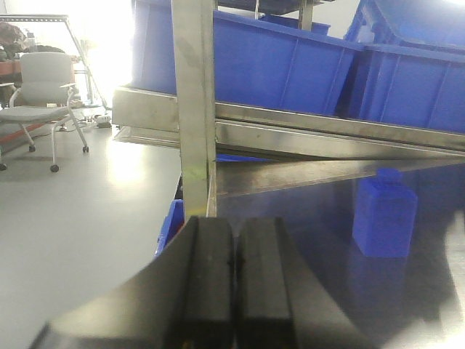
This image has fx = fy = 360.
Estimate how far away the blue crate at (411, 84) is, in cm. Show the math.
Actual size ≈ 14.8 cm
Edge pixels: (406, 125), (416, 49)
Size in the image = √((416 - 406)² + (125 - 49)²) = 77 px
Depth = focal length · actual size / size in the image = 360 · 14.8 / 77 = 69.2 cm
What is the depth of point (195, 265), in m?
0.087
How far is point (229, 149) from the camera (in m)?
0.669
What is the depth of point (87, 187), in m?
2.413
